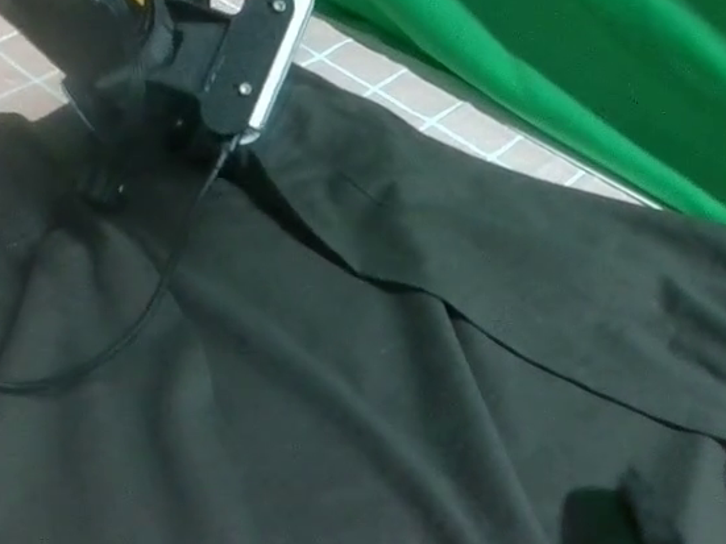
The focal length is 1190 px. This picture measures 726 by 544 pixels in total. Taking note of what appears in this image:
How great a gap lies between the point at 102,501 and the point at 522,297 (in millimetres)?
252

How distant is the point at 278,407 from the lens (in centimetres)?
58.4

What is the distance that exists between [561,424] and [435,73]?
30.5cm

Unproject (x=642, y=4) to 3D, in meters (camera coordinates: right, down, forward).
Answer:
(0.165, -0.158, 0.699)

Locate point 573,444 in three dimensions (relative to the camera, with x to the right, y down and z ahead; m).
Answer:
(0.105, 0.086, 0.590)

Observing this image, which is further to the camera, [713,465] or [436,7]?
[436,7]

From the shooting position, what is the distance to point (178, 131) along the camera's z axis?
2.073ft

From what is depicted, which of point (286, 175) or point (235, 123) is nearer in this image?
point (235, 123)

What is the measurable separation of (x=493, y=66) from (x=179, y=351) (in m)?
0.31

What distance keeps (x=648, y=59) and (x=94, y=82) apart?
32.9 centimetres

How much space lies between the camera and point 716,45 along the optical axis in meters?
0.68

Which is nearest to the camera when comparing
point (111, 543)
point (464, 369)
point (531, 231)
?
point (111, 543)

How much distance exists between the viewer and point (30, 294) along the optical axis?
614 mm

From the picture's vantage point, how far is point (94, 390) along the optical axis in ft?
1.89

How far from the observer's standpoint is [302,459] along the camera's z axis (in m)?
0.56

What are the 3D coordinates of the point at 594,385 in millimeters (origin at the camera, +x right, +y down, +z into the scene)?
(121, 59, 618)

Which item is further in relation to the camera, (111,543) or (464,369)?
(464,369)

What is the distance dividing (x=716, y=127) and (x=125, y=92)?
0.34 m

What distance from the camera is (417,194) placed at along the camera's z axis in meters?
0.70

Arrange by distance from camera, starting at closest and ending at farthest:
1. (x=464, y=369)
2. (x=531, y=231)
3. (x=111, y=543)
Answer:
(x=111, y=543), (x=464, y=369), (x=531, y=231)

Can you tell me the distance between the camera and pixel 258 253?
0.66 metres

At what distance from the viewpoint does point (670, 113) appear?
718mm

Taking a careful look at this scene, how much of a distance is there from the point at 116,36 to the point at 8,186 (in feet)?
0.48
